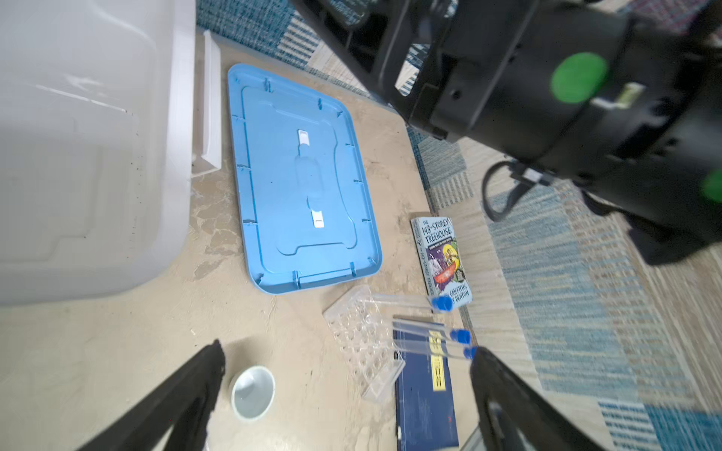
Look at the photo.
Prompt: Would the blue book have to shift right in the image to move horizontally toward the blue lid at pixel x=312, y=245?
Response: no

Prompt: If the blue book is dragged toward the blue lid, which side of the blue book leads, left or right?
Response: left

Prompt: If the image is read out row by row starting from the top, is the blue book reached before the blue lid?
Response: no

